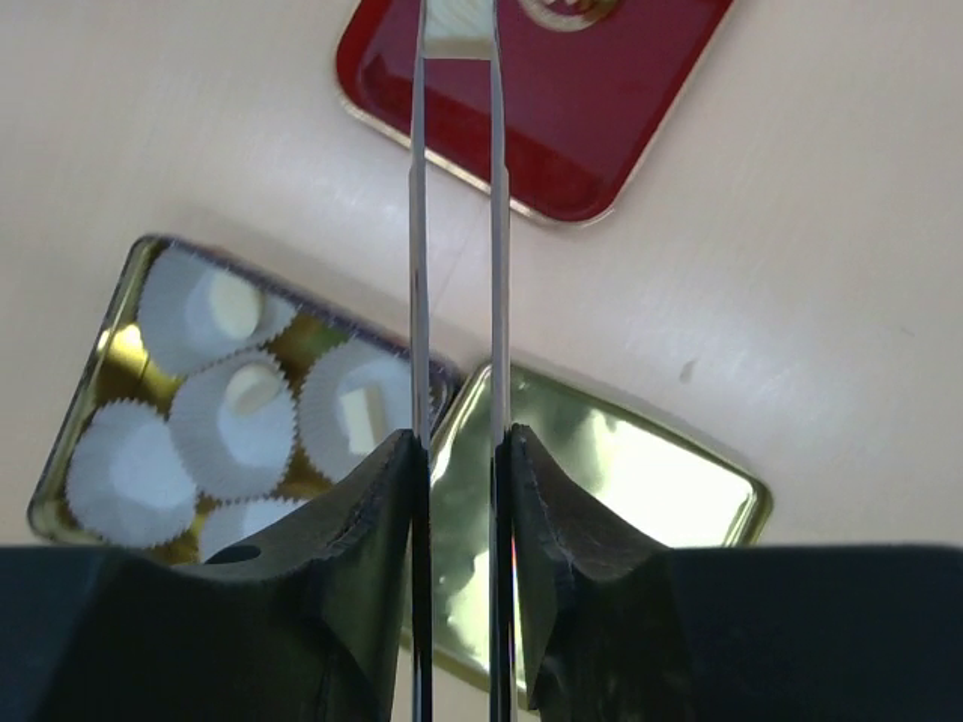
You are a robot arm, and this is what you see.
Question: Of right or left, which half of the picture lacks the paper cup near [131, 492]? Format: JSON
Answer: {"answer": "right"}

Question: If the two vertical halves of the frame changed places, would the paper cup be found to the right of the centre line? Format: JSON
Answer: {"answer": "yes"}

